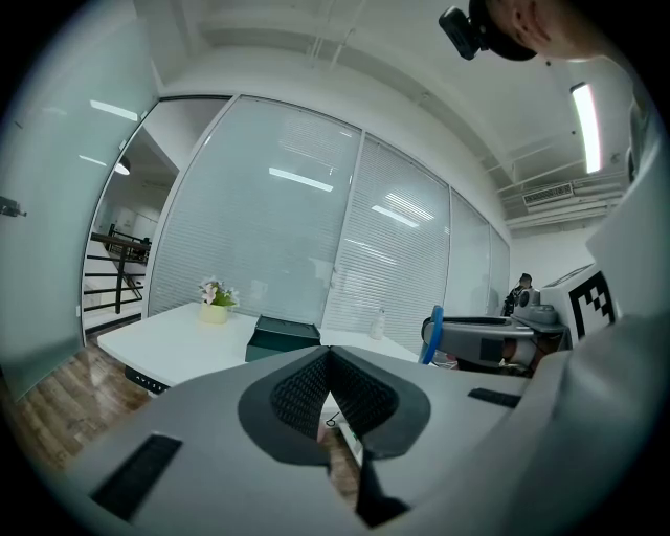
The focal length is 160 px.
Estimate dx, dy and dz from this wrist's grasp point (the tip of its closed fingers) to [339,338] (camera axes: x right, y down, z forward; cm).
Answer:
(1.9, 33.7, 72.3)

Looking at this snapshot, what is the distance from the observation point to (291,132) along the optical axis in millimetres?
930

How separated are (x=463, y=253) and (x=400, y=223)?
3.172ft

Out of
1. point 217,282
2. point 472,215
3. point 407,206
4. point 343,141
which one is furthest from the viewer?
point 472,215

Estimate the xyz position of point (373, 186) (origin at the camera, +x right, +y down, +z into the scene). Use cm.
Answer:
(29.5, -63.0, 112.0)

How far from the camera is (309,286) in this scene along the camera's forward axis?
943 mm

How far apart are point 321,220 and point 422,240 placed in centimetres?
88.4

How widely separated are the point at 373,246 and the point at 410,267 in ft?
1.259

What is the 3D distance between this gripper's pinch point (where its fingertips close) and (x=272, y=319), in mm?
638

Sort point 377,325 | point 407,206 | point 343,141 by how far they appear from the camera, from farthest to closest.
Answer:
point 407,206, point 343,141, point 377,325

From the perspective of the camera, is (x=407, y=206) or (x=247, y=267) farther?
(x=407, y=206)

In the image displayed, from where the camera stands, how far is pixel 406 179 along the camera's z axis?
1.244 m

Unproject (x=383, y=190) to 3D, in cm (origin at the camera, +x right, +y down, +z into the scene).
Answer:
(38.7, -62.6, 115.1)

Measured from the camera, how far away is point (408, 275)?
1.185 metres

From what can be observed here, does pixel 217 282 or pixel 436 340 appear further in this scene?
pixel 217 282

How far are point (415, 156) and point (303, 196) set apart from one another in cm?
124.4

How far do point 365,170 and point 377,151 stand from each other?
11.18 inches

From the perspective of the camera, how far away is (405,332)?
3.807 ft

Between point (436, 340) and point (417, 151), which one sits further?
point (417, 151)

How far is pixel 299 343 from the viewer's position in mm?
573

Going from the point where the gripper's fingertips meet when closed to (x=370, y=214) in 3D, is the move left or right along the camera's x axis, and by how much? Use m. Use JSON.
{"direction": "right", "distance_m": 0.246}

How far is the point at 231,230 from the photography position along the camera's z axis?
2.670 feet

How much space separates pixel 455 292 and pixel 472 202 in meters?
1.285

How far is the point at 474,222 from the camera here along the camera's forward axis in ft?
5.313

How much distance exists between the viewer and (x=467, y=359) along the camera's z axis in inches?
3.96

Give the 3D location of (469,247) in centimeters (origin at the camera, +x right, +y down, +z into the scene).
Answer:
(158.9, -24.8, 152.8)

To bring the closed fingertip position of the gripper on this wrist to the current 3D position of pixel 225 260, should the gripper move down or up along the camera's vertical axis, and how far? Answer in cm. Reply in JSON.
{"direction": "up", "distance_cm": 10.2}
